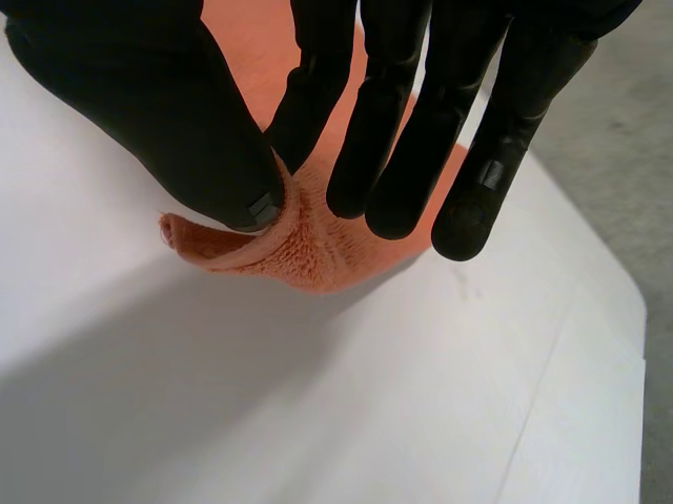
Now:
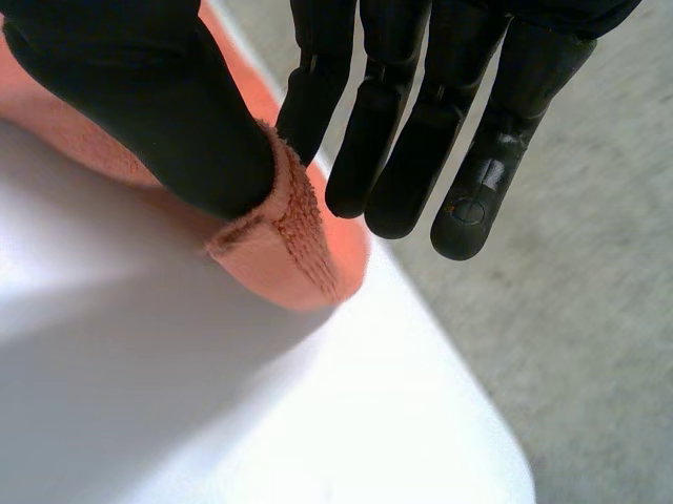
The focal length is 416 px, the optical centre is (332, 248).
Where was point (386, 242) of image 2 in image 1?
hidden
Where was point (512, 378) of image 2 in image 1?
[629, 224]
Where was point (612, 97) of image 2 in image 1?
out of view
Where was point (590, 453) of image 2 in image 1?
out of view
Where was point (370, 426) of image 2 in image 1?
[491, 249]
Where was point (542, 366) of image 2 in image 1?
[661, 210]
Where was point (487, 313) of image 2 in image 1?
[604, 165]
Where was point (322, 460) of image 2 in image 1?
[457, 264]
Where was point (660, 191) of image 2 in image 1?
out of view
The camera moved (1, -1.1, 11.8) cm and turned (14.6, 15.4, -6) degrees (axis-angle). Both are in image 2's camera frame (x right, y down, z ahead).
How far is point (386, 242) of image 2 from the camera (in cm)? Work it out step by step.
Match in image 1: hidden, so can't triangulate
Estimated depth ≈ 60.3 cm
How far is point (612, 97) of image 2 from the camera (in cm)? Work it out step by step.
Match in image 1: out of view, so can't triangulate
Estimated depth ≈ 47.8 cm
